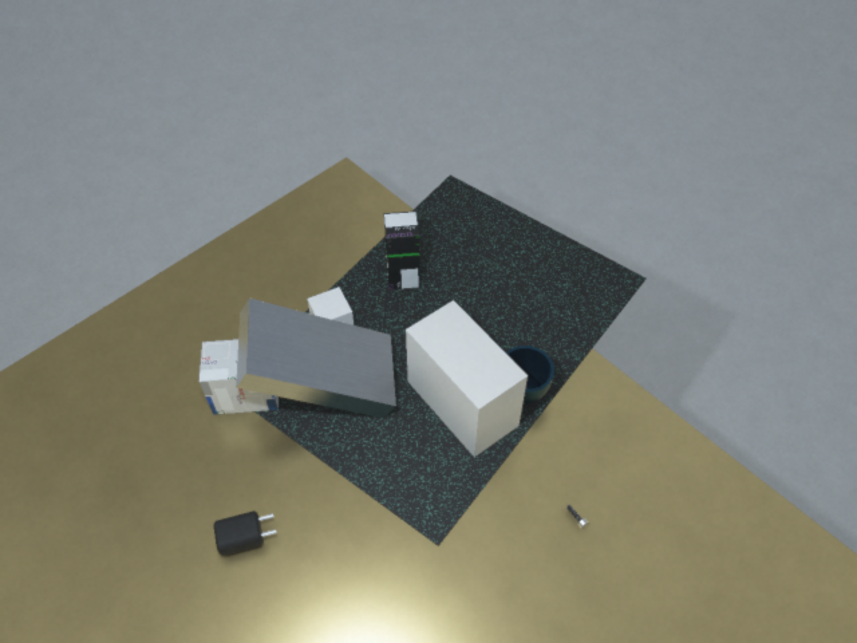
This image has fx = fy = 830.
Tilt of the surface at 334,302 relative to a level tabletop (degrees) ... 0
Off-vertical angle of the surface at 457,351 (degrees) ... 90
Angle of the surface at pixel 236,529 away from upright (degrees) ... 90
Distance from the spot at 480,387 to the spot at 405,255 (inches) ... 10
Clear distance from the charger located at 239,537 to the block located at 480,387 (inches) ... 9
